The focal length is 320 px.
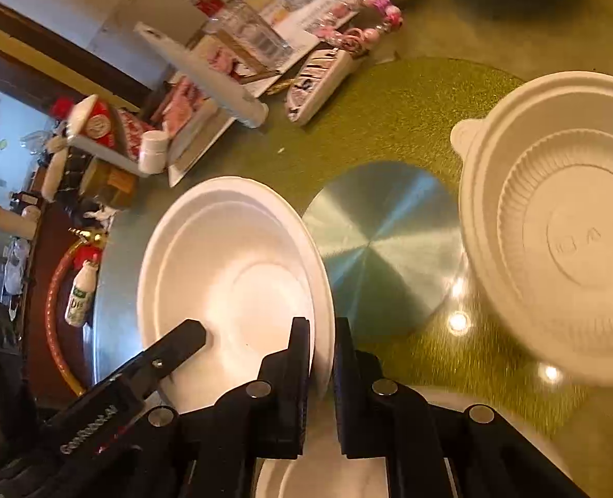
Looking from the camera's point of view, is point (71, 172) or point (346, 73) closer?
point (346, 73)

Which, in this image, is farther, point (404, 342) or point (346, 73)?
point (346, 73)

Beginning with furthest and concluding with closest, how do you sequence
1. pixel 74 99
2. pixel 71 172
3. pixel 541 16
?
pixel 74 99 → pixel 71 172 → pixel 541 16

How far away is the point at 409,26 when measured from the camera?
0.237 metres

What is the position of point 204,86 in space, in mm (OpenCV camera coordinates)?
(-92, -144, 247)

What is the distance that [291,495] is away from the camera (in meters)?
0.133

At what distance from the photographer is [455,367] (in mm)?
156

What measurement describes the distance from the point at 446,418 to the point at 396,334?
109 mm

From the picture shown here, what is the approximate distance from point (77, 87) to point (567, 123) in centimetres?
181.8

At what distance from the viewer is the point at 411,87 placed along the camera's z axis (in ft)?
0.716

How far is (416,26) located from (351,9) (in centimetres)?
8.1

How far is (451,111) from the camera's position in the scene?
0.636ft

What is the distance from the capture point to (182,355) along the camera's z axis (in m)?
0.163

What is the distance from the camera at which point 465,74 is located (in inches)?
7.65

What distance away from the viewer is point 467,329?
0.519 feet

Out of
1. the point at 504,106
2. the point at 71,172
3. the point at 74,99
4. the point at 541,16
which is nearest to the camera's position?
the point at 504,106

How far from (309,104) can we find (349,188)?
0.091 m

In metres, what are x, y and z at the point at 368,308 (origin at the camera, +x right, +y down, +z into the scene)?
(0.038, 0.037, 0.191)

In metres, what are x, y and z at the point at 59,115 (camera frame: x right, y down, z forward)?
(-0.340, -0.181, 0.309)

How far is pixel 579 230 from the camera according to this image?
0.411 feet

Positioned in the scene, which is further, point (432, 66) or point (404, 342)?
point (432, 66)

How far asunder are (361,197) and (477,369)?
0.133 metres

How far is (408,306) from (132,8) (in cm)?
184.3
